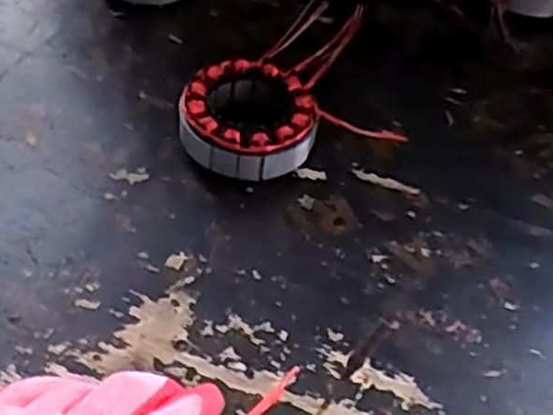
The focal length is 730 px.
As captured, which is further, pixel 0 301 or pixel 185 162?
pixel 185 162

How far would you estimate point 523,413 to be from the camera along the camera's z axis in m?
0.375

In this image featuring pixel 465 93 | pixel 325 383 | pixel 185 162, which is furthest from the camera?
pixel 465 93

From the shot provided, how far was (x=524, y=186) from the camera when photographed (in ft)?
1.590

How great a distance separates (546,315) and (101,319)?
25.0cm

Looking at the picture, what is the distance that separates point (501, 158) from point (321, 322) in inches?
7.46

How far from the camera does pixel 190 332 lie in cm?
39.0

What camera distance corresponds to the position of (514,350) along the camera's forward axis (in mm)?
399

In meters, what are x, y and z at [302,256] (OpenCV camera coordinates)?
(0.015, 0.029, 0.430)

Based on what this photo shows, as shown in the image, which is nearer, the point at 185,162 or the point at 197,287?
the point at 197,287

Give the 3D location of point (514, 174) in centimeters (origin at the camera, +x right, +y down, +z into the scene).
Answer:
(16.0, -2.2, 49.1)

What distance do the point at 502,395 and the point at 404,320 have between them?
0.063m

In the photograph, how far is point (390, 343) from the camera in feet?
1.305

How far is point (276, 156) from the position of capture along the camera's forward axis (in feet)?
1.467

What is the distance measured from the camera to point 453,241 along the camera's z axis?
1.468ft

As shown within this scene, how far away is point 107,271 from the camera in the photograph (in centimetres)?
41.0

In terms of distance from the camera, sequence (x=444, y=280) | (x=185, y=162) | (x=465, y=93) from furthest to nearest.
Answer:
(x=465, y=93)
(x=185, y=162)
(x=444, y=280)

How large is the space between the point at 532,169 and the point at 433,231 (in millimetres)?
96

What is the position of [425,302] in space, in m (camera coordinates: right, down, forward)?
(0.085, 0.054, 0.417)

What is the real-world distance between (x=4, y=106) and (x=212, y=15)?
0.598 feet

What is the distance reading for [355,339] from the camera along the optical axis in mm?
397

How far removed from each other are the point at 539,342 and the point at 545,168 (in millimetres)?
143
